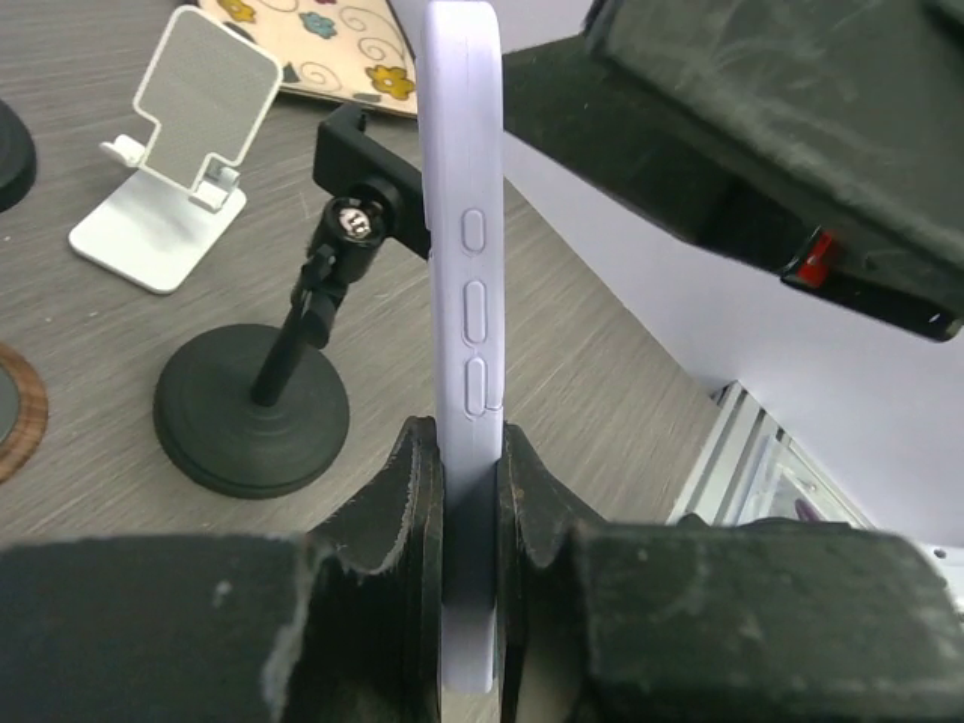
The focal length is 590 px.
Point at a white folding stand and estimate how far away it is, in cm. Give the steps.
Location: (208, 86)
Edges: (119, 273), (245, 41)
Size in pixels = sqrt((245 - 119)**2 + (273 - 41)**2) = 264 px
Real size ~ 15.5 cm
Distance = focal length * real size / size in pixels = 590 * 15.5 / 264 = 34.6 cm
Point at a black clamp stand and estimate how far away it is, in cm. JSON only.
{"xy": [249, 402], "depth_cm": 34.0}
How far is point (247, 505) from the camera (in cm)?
33.0
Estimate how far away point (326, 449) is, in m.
0.354
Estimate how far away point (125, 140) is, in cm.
34.0
